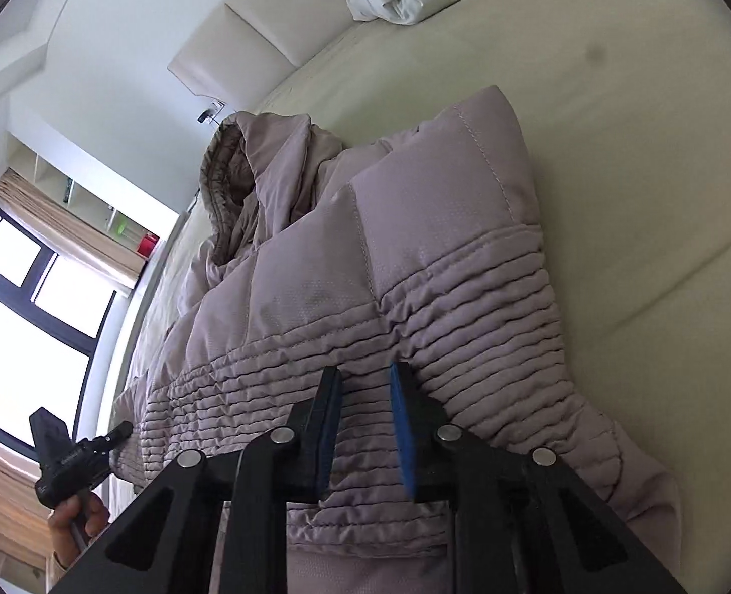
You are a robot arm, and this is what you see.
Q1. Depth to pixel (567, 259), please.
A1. Pixel (567, 259) sits about 10.6 centimetres away.

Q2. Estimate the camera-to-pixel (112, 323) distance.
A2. About 175.9 centimetres.

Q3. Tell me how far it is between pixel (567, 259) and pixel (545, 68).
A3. Somewhere around 17.5 centimetres.

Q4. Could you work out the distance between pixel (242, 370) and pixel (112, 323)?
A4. About 242.2 centimetres, straight-line.

